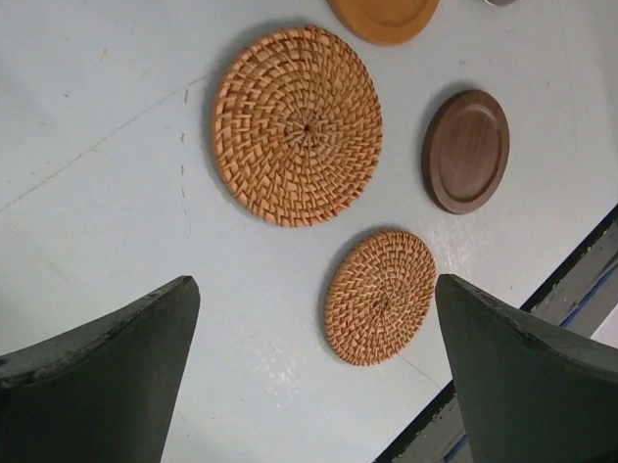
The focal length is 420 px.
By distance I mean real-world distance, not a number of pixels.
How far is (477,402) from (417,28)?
22.3 centimetres

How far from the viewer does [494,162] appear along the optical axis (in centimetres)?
32.2

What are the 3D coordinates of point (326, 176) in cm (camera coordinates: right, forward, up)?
(1.0, 24.5, 3.2)

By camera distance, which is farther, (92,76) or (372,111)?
(372,111)

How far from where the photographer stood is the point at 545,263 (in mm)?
407

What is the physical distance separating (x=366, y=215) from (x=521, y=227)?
0.181m

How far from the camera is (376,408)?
0.324 meters

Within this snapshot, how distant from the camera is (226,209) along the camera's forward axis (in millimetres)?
224

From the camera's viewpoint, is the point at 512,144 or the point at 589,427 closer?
the point at 589,427

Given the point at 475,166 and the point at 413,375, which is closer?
the point at 475,166

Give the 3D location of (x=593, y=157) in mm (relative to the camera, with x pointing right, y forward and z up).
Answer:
(284, 410, 74)

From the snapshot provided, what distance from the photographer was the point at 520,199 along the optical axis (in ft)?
1.186

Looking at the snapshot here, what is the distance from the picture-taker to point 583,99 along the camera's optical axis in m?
0.377

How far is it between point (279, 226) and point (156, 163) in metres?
0.075

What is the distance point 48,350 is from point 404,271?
0.804 feet

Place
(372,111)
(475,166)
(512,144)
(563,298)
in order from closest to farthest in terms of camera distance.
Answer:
(372,111)
(475,166)
(512,144)
(563,298)

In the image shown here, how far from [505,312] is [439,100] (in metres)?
0.218

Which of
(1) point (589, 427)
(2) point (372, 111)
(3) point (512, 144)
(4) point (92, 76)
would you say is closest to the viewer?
(1) point (589, 427)

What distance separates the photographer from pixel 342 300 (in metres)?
0.275

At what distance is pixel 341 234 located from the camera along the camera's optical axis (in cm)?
26.7

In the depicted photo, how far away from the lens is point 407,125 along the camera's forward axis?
275mm

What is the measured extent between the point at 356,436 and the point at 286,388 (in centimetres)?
8.8

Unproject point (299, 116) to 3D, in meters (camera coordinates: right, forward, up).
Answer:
(-0.005, 0.228, 0.062)
